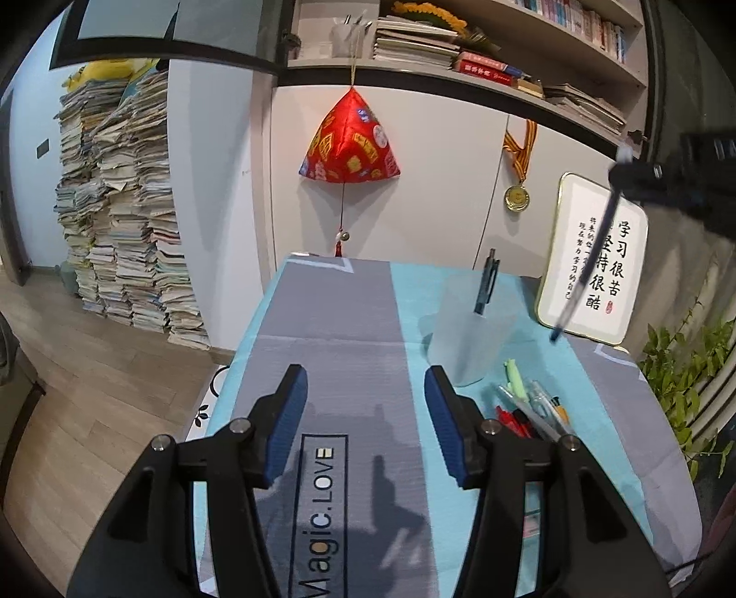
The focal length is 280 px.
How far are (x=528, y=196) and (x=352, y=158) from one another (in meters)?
0.42

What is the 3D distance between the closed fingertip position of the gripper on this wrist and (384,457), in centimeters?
11.9

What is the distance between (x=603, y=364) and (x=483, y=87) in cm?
58.6

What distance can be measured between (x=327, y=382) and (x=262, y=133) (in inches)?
21.57

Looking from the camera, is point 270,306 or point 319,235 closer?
point 270,306

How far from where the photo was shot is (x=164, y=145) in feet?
1.67

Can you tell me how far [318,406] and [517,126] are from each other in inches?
26.01

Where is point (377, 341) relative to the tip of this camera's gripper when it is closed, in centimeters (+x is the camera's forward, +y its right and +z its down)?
(18.4, 0.9, 1.2)

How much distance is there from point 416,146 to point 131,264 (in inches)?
39.88

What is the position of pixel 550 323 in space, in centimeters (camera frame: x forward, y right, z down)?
(35.7, 27.0, 3.4)

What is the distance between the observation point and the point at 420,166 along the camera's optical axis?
1.835 feet

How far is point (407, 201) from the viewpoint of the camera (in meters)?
0.61

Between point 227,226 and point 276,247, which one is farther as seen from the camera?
point 276,247

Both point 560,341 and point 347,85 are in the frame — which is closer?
point 560,341

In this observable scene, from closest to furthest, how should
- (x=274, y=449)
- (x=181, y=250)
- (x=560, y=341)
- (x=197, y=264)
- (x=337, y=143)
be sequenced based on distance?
(x=274, y=449) → (x=560, y=341) → (x=337, y=143) → (x=197, y=264) → (x=181, y=250)

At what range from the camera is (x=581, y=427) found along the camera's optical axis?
22.2cm

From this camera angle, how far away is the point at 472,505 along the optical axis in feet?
0.55

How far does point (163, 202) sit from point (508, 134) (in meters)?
0.92

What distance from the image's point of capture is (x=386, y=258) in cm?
69.6

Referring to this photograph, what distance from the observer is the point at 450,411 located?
3.40 inches

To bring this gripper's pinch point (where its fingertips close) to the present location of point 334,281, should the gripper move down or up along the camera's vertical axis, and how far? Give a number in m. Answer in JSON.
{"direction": "up", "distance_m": 0.061}

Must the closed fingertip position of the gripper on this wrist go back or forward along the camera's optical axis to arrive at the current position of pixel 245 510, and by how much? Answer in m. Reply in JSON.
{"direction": "back", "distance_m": 0.086}

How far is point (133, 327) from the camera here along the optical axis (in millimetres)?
912

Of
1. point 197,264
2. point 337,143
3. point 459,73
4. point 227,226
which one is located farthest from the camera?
point 197,264

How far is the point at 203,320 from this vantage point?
76.6cm

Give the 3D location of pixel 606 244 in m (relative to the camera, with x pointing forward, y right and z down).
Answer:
(0.315, 0.366, -0.085)

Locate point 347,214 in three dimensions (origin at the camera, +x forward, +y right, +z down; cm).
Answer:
(63.2, -5.2, -19.8)
